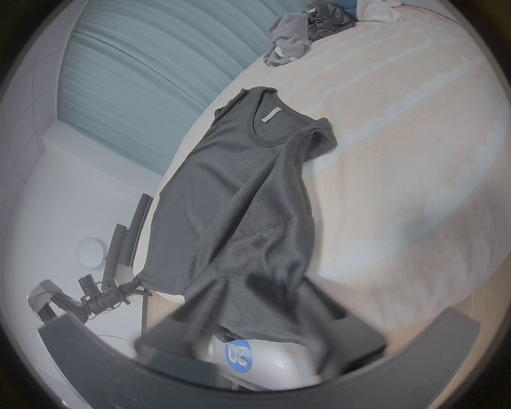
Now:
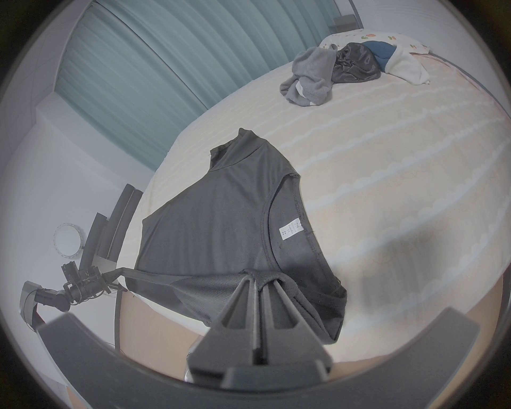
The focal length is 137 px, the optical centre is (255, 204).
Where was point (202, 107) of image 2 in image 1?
[201, 107]
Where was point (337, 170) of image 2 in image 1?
[319, 85]
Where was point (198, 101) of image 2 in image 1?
[197, 102]
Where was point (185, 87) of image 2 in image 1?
[181, 91]
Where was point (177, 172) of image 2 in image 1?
[181, 162]
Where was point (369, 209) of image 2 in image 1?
[362, 96]
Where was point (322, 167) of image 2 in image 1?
[305, 89]
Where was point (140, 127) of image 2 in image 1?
[146, 138]
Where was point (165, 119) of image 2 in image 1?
[169, 126]
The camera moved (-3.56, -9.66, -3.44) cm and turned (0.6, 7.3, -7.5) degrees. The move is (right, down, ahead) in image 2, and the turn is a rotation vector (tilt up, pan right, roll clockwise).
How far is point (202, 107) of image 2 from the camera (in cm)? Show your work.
Same point in image 1: (201, 107)
Lens distortion: too large to triangulate
Estimated depth ≈ 130.2 cm
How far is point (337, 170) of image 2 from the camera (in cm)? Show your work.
Same point in image 1: (319, 85)
Lens distortion: too large to triangulate
Estimated depth ≈ 18.6 cm
